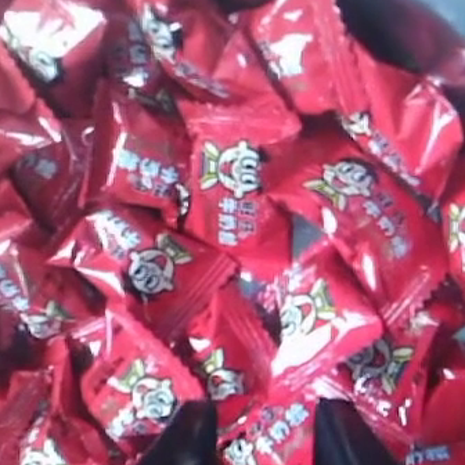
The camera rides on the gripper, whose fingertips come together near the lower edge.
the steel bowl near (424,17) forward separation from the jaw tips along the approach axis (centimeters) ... 3.2
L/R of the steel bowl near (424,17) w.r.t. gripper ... right
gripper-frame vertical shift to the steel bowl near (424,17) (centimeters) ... 7.1 up
